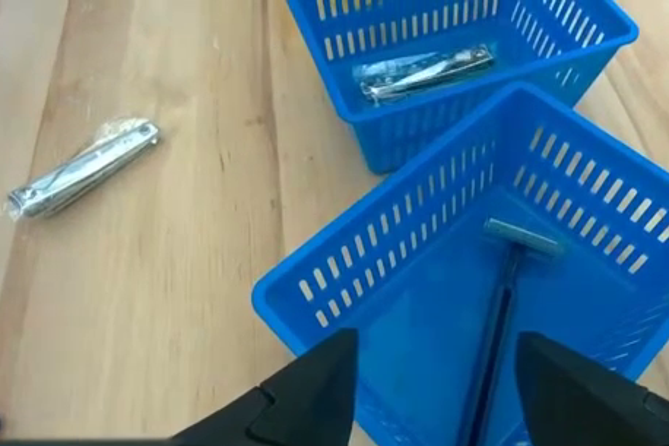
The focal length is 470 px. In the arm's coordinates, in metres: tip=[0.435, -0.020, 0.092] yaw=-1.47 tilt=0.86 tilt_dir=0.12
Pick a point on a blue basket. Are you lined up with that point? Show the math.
Blue basket: at (379, 278)
Spot straight below the gripper: (432, 424)
Offset right in the image: about -0.023 m
Offset up in the image: about 0.063 m
Image right, in the arm's axes = (cos(yaw), sin(yaw)) = (cos(-1.47), sin(-1.47)) = (0.101, -0.995)
Image up, in the arm's axes = (-sin(yaw), cos(yaw)) = (0.995, 0.101)
Move = offset right * image right + offset up * image up = -0.023 * (0.101, -0.995) + 0.063 * (0.995, 0.101) = (0.060, 0.029) m
New position = tip + move = (0.435, -0.020) + (0.060, 0.029) = (0.495, 0.009) m
Distance to move = sqrt(0.060^2 + 0.029^2) = 0.067 m
Lined up (within 0.02 m)? 0.067 >= 0.02, so no
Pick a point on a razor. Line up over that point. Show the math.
Razor: at (494, 329)
Spot straight below the gripper: (432, 424)
Offset right in the image: about 0.028 m
Offset up in the image: about 0.039 m
Image right, in the arm's axes = (cos(yaw), sin(yaw)) = (cos(-1.47), sin(-1.47)) = (0.101, -0.995)
Image up, in the arm's axes = (-sin(yaw), cos(yaw)) = (0.995, 0.101)
Move = offset right * image right + offset up * image up = 0.028 * (0.101, -0.995) + 0.039 * (0.995, 0.101) = (0.042, -0.024) m
New position = tip + move = (0.435, -0.020) + (0.042, -0.024) = (0.477, -0.044) m
Distance to move = sqrt(0.042^2 + (-0.024)^2) = 0.048 m
Lined up before the move (within 0.02 m)? 0.048 >= 0.02, so no
